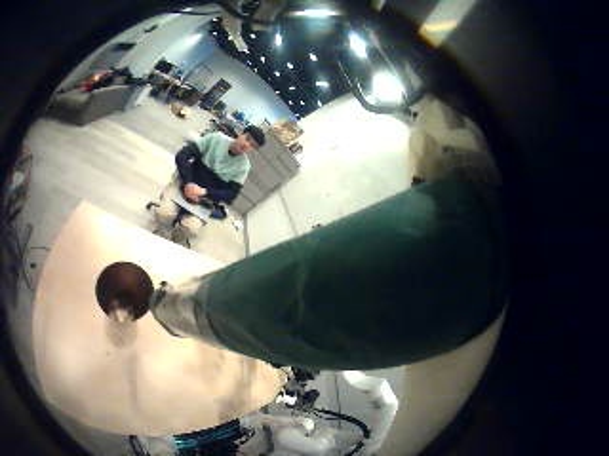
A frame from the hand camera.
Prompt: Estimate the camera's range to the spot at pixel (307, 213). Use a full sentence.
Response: The estimated depth of the spot at pixel (307, 213) from the camera is 1.653 metres.

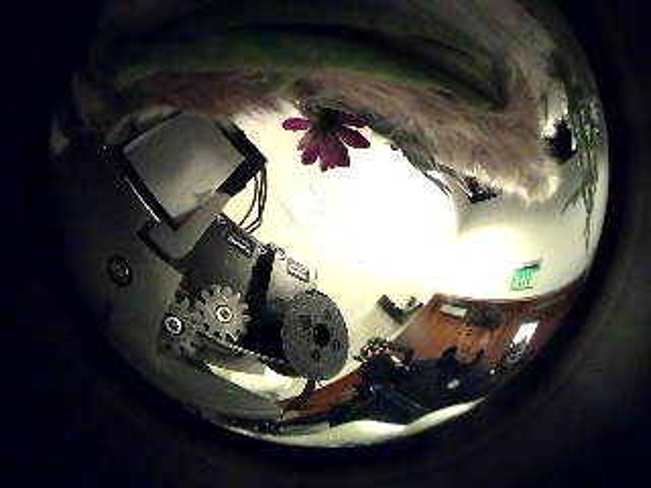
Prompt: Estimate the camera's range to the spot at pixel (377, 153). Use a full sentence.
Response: The estimated depth of the spot at pixel (377, 153) from the camera is 1.642 metres.

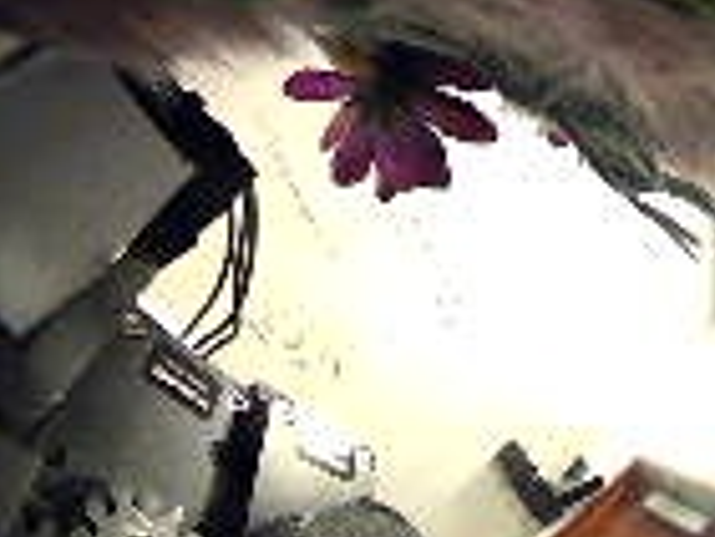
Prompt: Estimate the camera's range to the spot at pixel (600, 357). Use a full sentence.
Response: The estimated depth of the spot at pixel (600, 357) from the camera is 1.350 metres.

